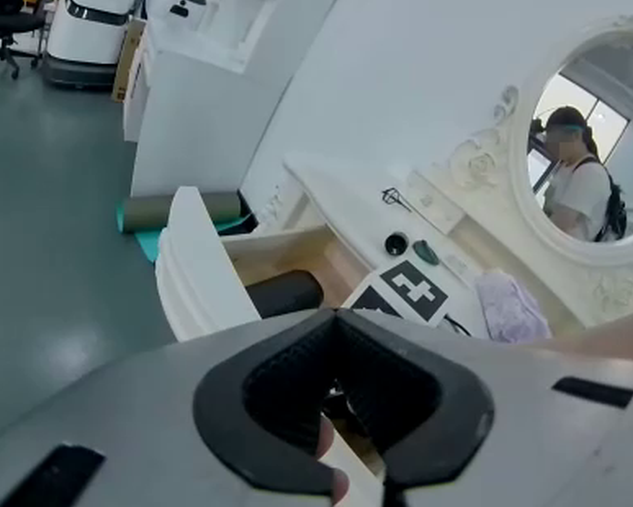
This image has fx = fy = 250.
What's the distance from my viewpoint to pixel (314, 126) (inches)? Close to 36.4 in.
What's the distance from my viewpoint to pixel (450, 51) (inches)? Close to 20.3 in.
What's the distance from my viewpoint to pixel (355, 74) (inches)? Close to 29.6 in.
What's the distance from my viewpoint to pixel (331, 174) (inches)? Close to 18.7 in.
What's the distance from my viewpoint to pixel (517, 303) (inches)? Close to 12.0 in.
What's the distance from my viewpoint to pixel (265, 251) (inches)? Close to 14.6 in.
